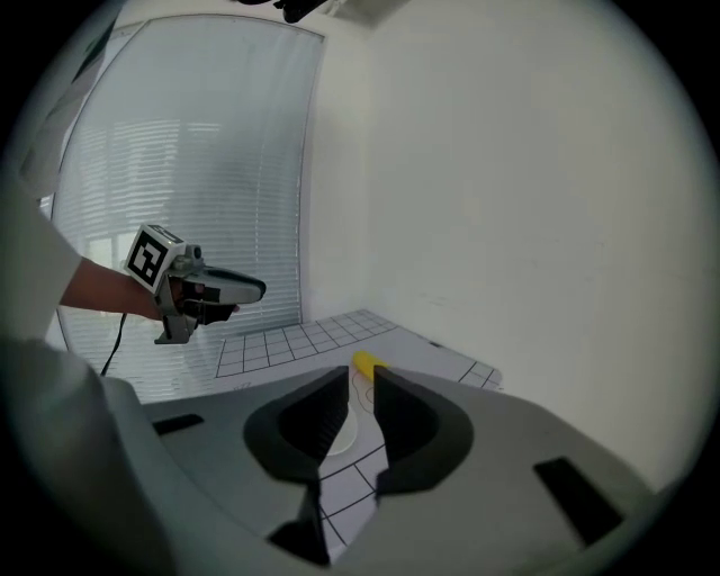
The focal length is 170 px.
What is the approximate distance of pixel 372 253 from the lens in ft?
2.323

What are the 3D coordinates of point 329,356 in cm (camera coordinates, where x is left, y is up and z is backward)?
(8.3, -18.8, -43.2)

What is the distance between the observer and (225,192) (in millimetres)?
431

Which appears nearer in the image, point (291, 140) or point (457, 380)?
point (457, 380)

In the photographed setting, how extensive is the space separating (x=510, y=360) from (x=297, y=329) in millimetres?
638

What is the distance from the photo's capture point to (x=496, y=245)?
0.326m

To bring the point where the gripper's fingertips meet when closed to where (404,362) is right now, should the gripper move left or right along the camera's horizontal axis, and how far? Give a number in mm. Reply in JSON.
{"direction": "right", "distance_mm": 120}

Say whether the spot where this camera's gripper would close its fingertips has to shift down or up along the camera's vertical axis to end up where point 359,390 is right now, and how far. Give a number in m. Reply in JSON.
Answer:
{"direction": "down", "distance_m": 0.162}

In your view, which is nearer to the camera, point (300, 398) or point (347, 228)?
point (300, 398)

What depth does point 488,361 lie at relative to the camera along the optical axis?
35.2cm

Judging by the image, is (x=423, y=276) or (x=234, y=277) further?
(x=423, y=276)

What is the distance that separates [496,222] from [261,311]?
752 mm

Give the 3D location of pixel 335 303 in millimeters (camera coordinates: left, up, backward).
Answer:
(102, -71, -701)

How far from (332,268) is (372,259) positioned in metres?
0.175

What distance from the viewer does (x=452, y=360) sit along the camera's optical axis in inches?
15.64

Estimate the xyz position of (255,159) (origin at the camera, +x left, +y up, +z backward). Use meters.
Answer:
(0.364, 0.445, -0.457)

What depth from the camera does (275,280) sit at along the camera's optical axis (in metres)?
0.574

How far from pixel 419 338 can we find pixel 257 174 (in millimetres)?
784

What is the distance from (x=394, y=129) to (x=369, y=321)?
2.505ft

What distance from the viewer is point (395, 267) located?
2.002 ft

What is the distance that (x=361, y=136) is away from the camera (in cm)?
63.4

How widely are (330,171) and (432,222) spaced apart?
1.459ft

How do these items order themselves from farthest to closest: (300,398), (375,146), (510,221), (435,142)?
(375,146), (435,142), (510,221), (300,398)

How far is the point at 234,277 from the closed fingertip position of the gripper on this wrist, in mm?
257

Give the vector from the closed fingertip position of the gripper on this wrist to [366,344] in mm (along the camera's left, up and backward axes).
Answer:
(-25, -124, -388)

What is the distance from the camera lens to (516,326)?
0.975 ft

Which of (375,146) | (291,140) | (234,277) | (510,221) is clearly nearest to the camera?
(234,277)
